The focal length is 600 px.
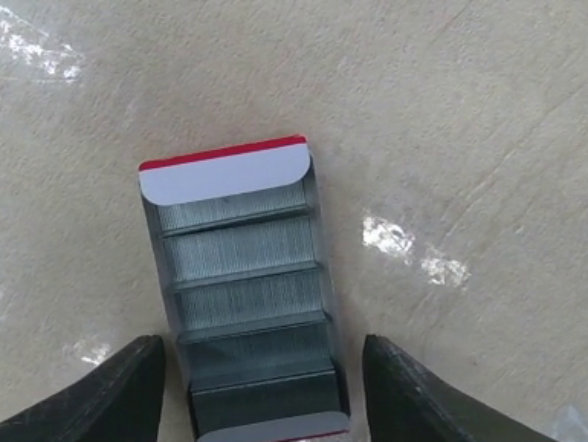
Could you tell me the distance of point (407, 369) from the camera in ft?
0.38

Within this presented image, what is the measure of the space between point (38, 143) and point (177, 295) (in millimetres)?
49

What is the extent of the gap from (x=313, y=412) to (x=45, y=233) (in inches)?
3.08

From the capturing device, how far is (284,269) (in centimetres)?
14.2

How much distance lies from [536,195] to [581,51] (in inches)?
1.38

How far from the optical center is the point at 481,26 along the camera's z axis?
147 millimetres

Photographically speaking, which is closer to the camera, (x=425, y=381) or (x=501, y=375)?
(x=425, y=381)

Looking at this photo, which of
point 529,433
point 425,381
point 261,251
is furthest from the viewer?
point 261,251

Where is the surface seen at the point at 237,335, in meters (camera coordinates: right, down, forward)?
(-0.014, 0.028, 0.144)

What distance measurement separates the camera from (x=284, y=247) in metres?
0.14

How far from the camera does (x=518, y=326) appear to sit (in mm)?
157

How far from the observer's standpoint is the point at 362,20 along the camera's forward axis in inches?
5.67

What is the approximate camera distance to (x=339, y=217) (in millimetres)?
149

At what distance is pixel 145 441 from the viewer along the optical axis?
12.3 cm

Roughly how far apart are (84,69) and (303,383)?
90 mm

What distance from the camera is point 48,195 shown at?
0.467 ft

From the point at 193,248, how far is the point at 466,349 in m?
0.07

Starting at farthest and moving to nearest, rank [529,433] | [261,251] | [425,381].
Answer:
[261,251] > [425,381] > [529,433]

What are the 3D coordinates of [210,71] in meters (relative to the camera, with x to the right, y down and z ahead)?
(-0.020, -0.035, 0.142)

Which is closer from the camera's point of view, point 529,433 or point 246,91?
point 529,433

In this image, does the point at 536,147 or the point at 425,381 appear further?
the point at 536,147

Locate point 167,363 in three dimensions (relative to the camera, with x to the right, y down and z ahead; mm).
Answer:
(-32, 36, 150)

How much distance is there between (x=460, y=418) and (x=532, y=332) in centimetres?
7.7
